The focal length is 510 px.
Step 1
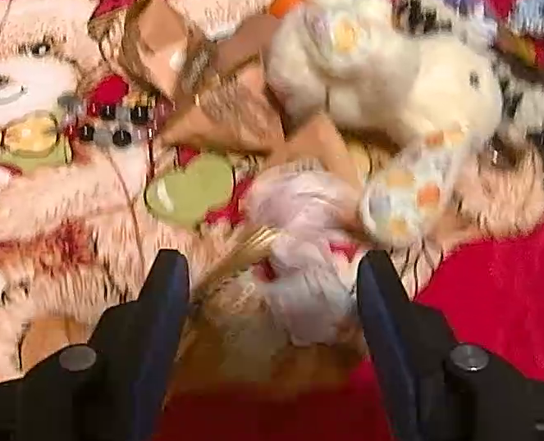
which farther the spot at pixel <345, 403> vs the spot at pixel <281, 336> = The spot at pixel <345, 403>
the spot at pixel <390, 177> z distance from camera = 17.8 cm
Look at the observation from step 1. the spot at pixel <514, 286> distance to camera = 18.9 cm
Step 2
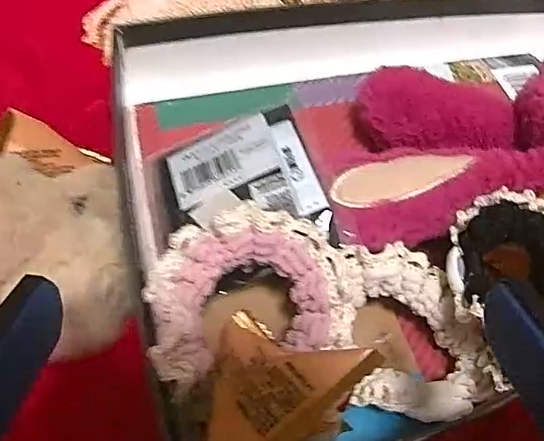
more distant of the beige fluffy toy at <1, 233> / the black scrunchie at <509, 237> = The black scrunchie
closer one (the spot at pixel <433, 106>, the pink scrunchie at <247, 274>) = The pink scrunchie at <247, 274>
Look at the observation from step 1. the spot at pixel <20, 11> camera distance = 26.4 cm
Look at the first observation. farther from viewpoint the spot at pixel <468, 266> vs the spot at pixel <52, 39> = The spot at pixel <52, 39>
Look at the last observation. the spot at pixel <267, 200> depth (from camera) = 18.1 cm
